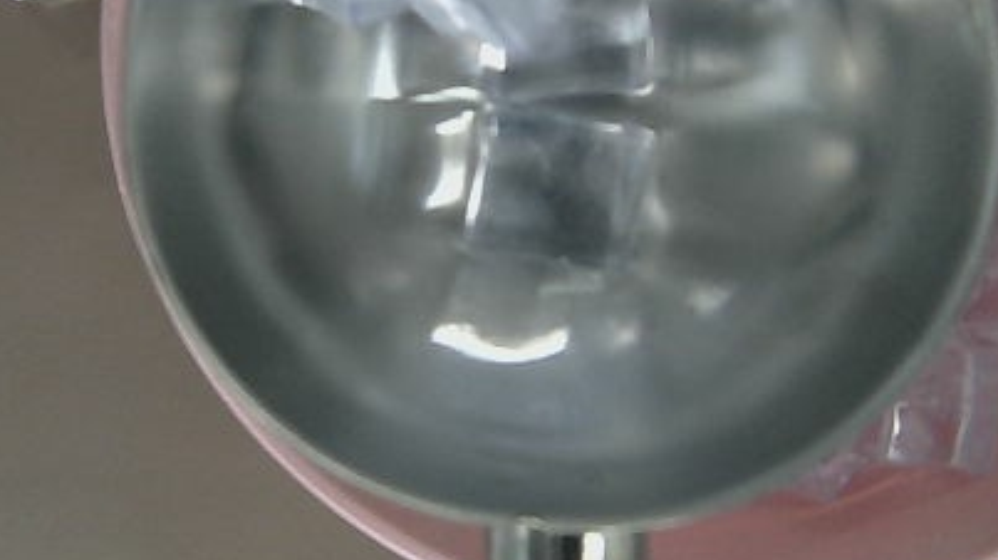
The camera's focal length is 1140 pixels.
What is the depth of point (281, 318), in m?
0.133
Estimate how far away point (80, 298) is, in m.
0.292
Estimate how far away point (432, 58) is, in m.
0.143
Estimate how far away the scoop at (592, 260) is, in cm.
12.9
